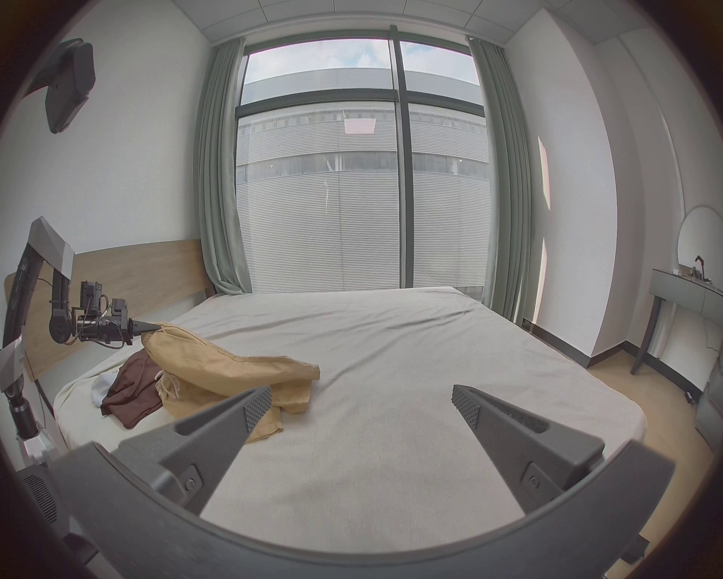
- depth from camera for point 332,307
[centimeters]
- 112.7 cm.
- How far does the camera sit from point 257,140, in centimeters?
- 128.4 cm.
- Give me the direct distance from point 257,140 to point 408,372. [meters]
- 1.970 m.
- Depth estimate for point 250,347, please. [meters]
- 0.687 m.
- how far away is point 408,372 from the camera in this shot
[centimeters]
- 54.9 cm.
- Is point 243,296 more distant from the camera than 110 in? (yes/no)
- No.
